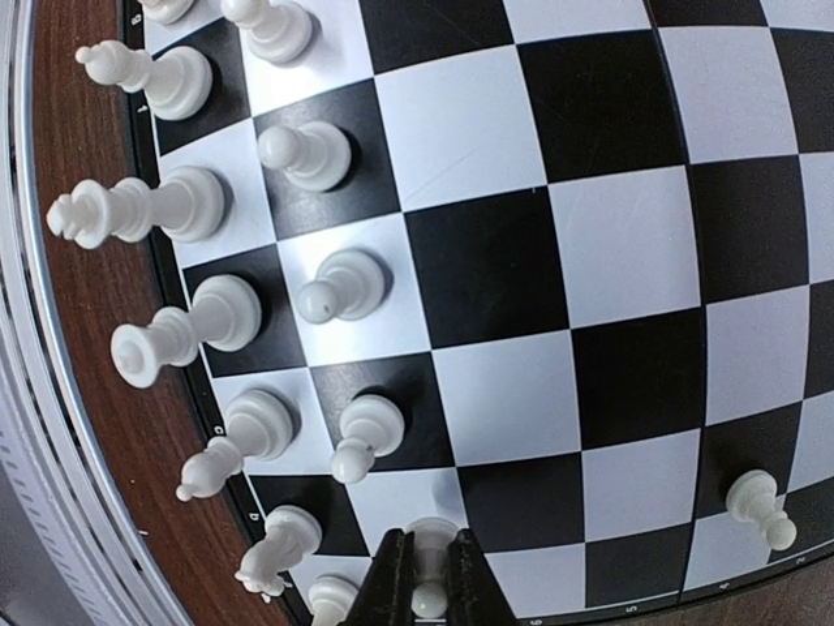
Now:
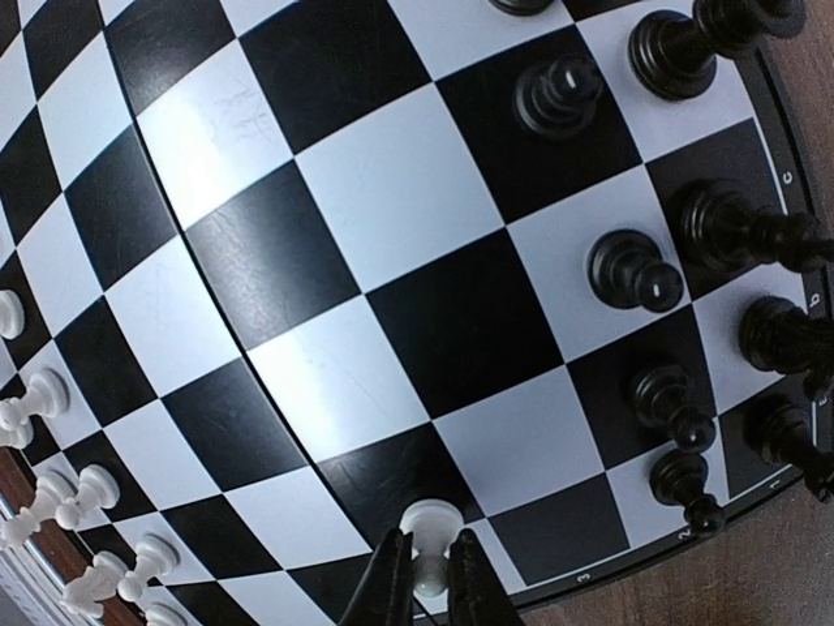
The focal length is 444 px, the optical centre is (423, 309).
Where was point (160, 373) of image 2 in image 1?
[591, 301]
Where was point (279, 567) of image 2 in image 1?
[580, 540]
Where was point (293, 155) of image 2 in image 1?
[797, 153]
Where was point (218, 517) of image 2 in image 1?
[551, 479]
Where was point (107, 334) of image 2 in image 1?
[526, 233]
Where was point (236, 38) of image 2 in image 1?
[766, 27]
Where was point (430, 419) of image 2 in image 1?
[802, 398]
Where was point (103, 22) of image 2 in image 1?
out of view
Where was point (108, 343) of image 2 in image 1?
[522, 245]
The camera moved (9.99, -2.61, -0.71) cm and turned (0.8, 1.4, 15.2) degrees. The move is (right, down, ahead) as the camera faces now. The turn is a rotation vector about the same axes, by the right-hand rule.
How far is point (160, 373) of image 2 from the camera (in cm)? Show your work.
Same point in image 1: (591, 301)
Lens distortion: too large to triangulate
Depth ≈ 9.9 cm
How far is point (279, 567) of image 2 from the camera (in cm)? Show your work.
Same point in image 1: (580, 540)
Lens distortion: too large to triangulate
Depth ≈ 11.4 cm
